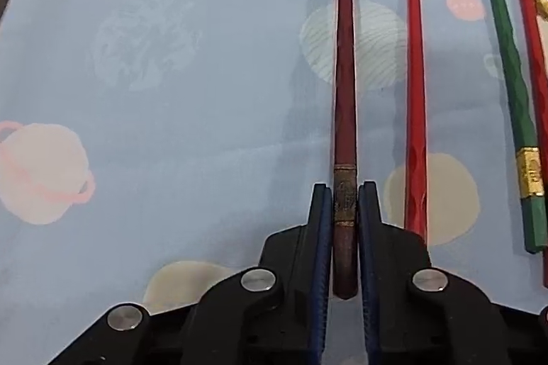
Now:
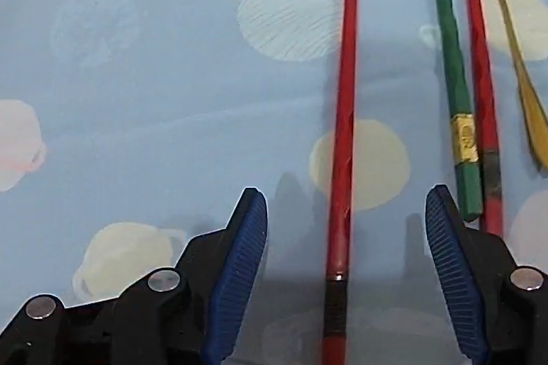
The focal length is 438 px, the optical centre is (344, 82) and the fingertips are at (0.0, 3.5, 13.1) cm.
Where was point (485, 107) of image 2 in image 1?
out of view
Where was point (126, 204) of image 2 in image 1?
[184, 241]
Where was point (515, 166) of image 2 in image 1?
out of view
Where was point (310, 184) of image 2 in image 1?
[384, 220]
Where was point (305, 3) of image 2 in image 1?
[370, 28]
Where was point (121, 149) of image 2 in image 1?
[179, 182]
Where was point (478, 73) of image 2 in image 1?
[541, 104]
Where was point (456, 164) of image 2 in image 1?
[522, 198]
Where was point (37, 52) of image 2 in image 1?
[78, 71]
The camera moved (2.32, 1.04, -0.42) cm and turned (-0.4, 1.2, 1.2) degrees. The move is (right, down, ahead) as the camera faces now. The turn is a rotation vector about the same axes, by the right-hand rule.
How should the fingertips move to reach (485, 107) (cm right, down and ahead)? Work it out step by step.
In image 1: out of view, so can't triangulate
Estimated depth ~ 16.6 cm
Right of the camera ~ 5.6 cm
Down from the camera ~ 1.0 cm
From the fingertips = (right, down, depth) - fingertips = (5.6, 1.0, 16.6) - (0.0, 3.5, 13.1) = (5.6, -2.5, 3.5) cm
Between the fingers? no
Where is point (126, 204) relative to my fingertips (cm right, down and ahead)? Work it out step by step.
In image 1: (184, 241)
Lens distortion: too large to triangulate
Estimated depth ~ 13.7 cm
Right of the camera ~ -7.7 cm
Down from the camera ~ 4.3 cm
From the fingertips = (right, down, depth) - fingertips = (-7.7, 4.3, 13.7) - (0.0, 3.5, 13.1) = (-7.7, 0.8, 0.6) cm
Between the fingers? no
